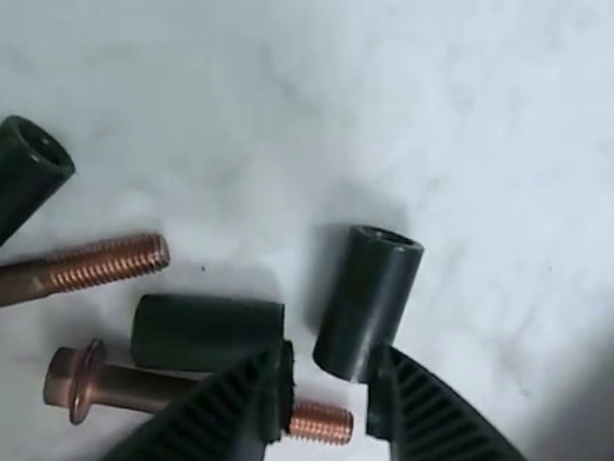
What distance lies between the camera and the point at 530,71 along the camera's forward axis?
13.5cm

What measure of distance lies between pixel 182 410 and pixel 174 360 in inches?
1.50

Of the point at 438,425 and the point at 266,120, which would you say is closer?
the point at 438,425

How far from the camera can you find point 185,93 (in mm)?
140

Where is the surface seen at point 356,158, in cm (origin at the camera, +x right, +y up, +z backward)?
(1.1, 1.6, -14.1)

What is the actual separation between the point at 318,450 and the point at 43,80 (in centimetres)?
10.9

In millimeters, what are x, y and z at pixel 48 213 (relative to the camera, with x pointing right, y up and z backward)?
(-59, 4, -147)

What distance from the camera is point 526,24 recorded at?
13.3 cm

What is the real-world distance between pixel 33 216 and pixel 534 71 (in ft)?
0.384

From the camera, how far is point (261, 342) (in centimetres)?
14.0

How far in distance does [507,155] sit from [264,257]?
60 mm

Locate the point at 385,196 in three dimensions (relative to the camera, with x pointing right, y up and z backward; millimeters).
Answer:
(18, 8, -143)

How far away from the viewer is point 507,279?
14.6 centimetres

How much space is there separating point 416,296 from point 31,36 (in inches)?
4.05

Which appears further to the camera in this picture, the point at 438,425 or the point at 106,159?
the point at 106,159

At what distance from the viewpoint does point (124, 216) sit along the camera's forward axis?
0.480 ft

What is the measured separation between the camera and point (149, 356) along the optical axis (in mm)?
141

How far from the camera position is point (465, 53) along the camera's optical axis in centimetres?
13.5

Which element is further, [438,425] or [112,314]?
[112,314]

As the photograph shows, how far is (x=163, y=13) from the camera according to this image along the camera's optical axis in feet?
0.447

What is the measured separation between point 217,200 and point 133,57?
0.116ft
